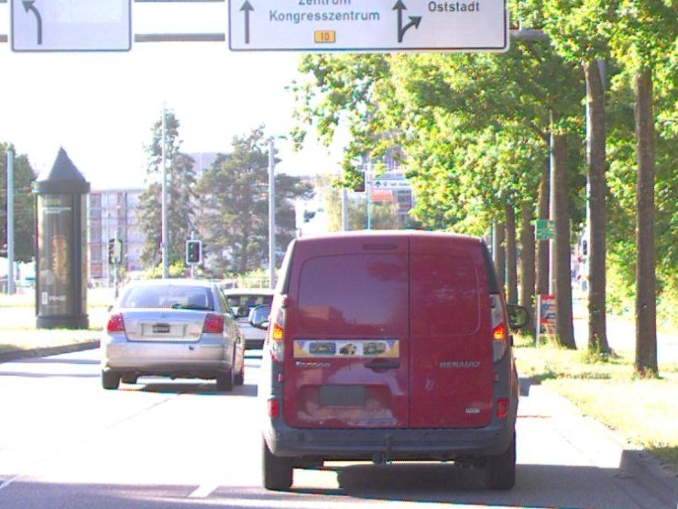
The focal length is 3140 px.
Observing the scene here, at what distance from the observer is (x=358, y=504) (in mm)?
19960

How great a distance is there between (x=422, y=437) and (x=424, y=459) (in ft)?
0.59

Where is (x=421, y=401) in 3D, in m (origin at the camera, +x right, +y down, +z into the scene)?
(0.53, 0.95, 20.43)

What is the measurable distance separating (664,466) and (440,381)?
2.95 m

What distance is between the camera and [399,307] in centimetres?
2046

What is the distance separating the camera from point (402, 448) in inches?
803

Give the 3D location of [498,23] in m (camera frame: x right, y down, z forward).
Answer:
(2.84, -4.08, 55.78)

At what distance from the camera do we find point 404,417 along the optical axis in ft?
67.2

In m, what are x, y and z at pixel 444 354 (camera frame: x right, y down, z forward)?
(0.69, 0.65, 20.48)

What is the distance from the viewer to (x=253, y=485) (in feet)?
71.6

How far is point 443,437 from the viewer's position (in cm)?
2042

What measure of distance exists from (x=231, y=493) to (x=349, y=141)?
59.2 m

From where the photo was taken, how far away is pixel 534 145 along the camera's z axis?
72.2 metres

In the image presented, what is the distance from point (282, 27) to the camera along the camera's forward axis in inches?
2200

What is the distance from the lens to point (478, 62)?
58.2 metres
